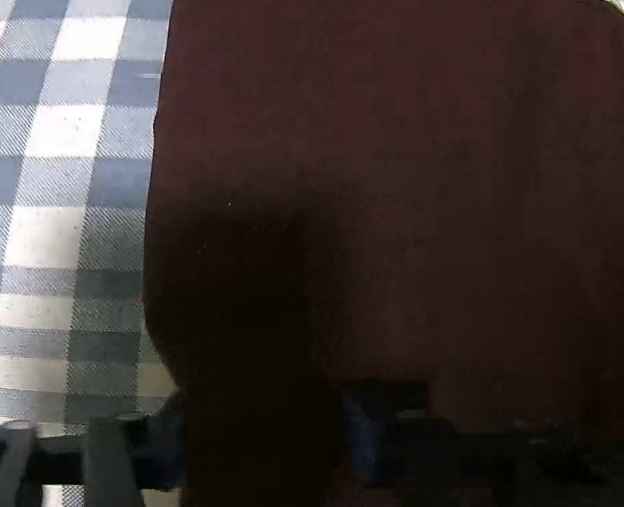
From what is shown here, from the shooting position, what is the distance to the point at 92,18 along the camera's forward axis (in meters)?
0.217

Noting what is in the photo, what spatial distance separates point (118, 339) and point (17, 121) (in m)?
0.111

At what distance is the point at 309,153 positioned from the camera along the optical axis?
16.3cm

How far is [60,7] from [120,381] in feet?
0.620

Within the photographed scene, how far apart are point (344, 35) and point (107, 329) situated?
14.3 centimetres

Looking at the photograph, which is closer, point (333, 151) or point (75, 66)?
point (333, 151)

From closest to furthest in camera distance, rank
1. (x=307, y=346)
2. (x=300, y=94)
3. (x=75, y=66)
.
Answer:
(x=307, y=346) < (x=300, y=94) < (x=75, y=66)

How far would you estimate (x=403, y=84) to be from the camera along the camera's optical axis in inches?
6.78

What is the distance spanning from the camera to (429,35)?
0.580 ft

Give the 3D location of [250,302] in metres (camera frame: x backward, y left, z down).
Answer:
(-0.148, 0.018, 0.014)

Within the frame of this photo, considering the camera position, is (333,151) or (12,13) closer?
(333,151)

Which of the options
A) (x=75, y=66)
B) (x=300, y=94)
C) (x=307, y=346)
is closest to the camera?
(x=307, y=346)

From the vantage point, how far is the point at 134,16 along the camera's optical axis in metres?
0.222

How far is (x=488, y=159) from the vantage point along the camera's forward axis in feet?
0.549

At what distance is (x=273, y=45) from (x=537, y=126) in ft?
0.332

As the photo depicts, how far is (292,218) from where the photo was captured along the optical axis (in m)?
0.156

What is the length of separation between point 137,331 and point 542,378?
0.486ft

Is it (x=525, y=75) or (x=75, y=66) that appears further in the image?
(x=75, y=66)

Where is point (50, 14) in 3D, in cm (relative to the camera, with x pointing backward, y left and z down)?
(-21.3, 13.1, -12.4)

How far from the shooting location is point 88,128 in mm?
202

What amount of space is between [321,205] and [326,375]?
0.172ft

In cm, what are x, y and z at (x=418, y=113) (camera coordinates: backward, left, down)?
(-17.0, -3.7, -4.9)

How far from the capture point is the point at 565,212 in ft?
0.542
